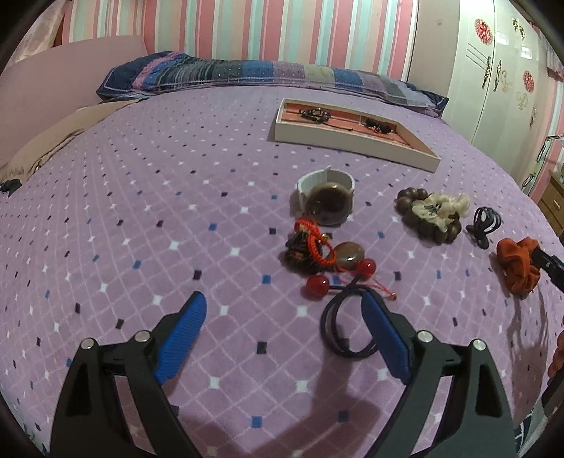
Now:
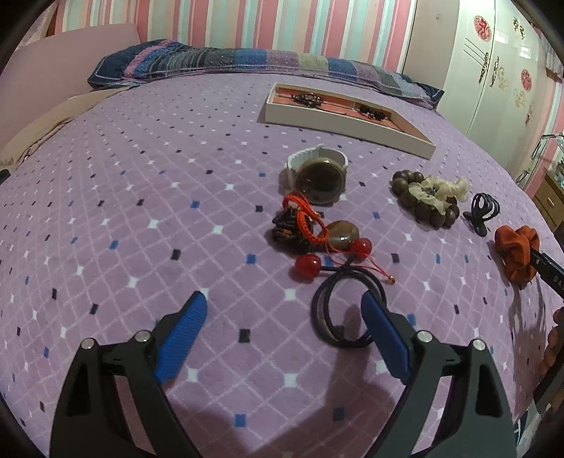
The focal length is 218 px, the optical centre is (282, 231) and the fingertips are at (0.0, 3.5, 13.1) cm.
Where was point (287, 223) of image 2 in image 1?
[299, 247]
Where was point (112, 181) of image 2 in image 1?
[130, 201]
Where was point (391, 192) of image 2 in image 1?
[395, 210]
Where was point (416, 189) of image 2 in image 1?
[419, 207]
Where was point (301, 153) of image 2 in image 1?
[311, 175]
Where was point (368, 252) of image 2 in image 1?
[372, 271]
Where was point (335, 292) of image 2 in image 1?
[342, 308]
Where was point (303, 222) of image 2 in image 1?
[313, 246]
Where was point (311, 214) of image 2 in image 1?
[320, 237]
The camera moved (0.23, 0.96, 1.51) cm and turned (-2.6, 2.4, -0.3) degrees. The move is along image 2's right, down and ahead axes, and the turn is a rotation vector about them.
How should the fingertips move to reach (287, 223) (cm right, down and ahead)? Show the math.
Match in image 1: (299, 247)
Lens distortion: small
With the camera's turn undone = (299, 247) rotated by (2.6, -2.4, 0.3) degrees = (290, 237)
Shift in y = 237 − 223 = 14 px
Pixels from centre = 237 − 231 = 6 px
Depth = (focal length × move down − pixels from centre × move ahead) ÷ shift = (218 × 0.96 − 6 × 1.51) ÷ 14 = (209.28 − 9.06) ÷ 14 = 200.22 ÷ 14 = 14.3 cm
Right of the camera = (x − centre x) × depth ÷ focal length = (287 − 282) × 14.3 ÷ 218 = 0.3 cm
Down from the camera = (y − centre y) × depth ÷ focal length = (223 − 231) × 14.3 ÷ 218 = -0.5 cm
Offset = (right, down, depth) − fingertips = (0.3, -0.5, 14.3) − (0.0, 3.5, 13.1) = (0.3, -4.0, 1.2) cm
Between the fingers? no
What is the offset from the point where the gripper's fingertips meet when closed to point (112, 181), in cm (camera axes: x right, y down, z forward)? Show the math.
Match in image 1: (130, 201)
Lens distortion: too large to triangulate
Depth by eye ≈ 17.8 cm
Right of the camera ≈ -18.4 cm
Down from the camera ≈ -5.3 cm
Offset = (right, down, depth) − fingertips = (-18.4, -5.3, 17.8) − (0.0, 3.5, 13.1) = (-18.4, -8.8, 4.7) cm
Between the fingers? no
